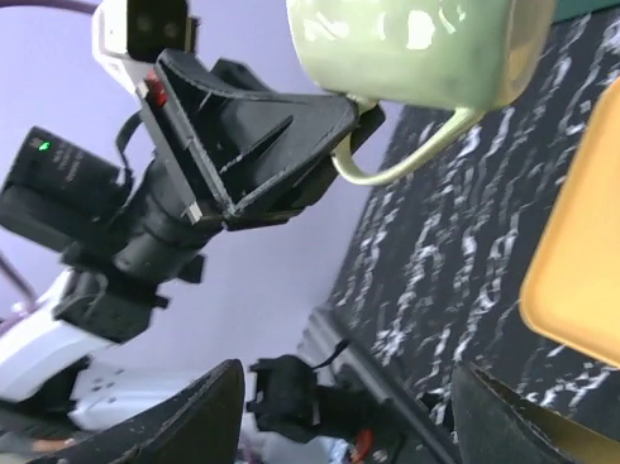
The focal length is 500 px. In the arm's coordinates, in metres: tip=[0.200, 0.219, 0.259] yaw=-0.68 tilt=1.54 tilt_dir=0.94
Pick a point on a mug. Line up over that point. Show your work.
Mug: pixel (458, 53)
Spot straight below the gripper: right of the picture
Offset right in the picture ≈ 0.061 m, ignoring height (the point only appears left of the landing spot because of the viewpoint)
Offset up in the picture ≈ 0.095 m
Picture right, in the arm's axes = (cos(yaw), sin(yaw)) = (cos(-0.68), sin(-0.68)) = (0.778, -0.629)
Picture up, in the arm's axes = (-sin(yaw), cos(yaw)) = (0.629, 0.778)
Move = offset right × picture right + offset up × picture up = 0.061 × (0.778, -0.629) + 0.095 × (0.629, 0.778) = (0.107, 0.036) m
New position = tip + move = (0.200, 0.219) + (0.107, 0.036) = (0.307, 0.255) m
Distance to move = √(0.107² + 0.036²) = 0.113 m
Lined up to begin with (within 0.02 m)? 0.113 ≥ 0.02, so no
